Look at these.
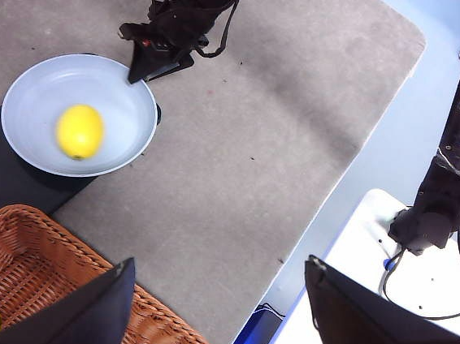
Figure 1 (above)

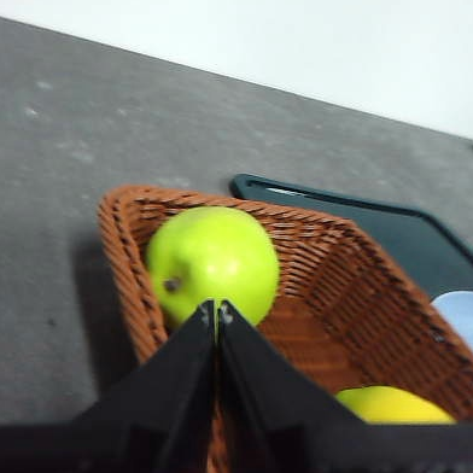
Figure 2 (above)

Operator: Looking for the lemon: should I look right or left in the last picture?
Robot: Right.
